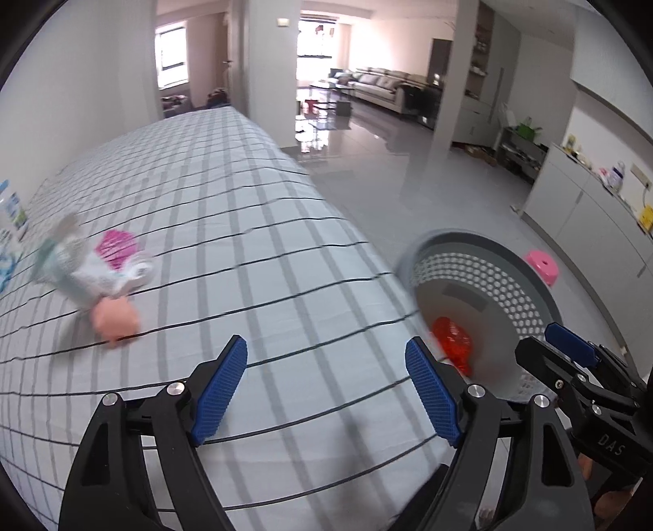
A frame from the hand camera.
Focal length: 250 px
**Question:** Roughly how far is the point at (412, 474) from the point at (389, 414) in the actual scene?
**Answer:** 1.8 inches

**Question:** For this image, is the point at (362, 346) less than 3.3 inches away from the camera? True or false?
**Answer:** false

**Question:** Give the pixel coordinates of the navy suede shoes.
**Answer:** not visible

**Question:** checked table visible? True or false?
**Answer:** true

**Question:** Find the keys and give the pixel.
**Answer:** not visible

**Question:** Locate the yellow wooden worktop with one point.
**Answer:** not in frame

